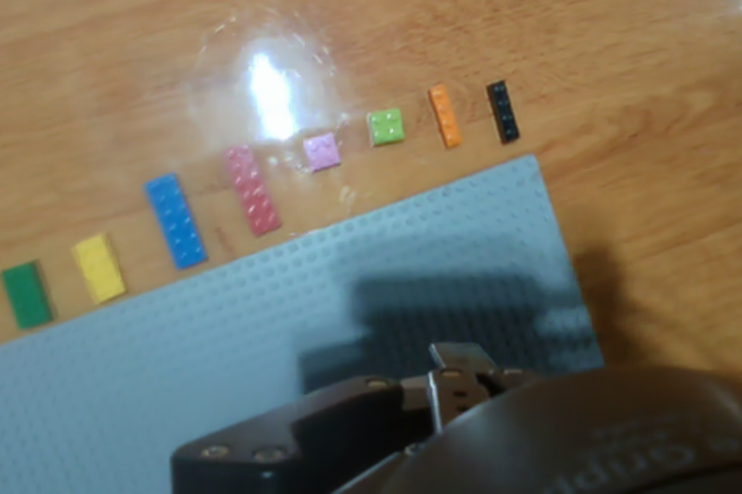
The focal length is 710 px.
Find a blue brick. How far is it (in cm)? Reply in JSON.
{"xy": [163, 188], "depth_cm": 37.1}
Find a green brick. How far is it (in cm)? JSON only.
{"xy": [22, 281], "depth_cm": 36.8}
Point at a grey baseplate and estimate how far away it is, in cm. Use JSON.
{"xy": [60, 414], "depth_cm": 37.8}
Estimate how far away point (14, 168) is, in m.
0.375
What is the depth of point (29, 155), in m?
0.376
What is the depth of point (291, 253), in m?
0.383
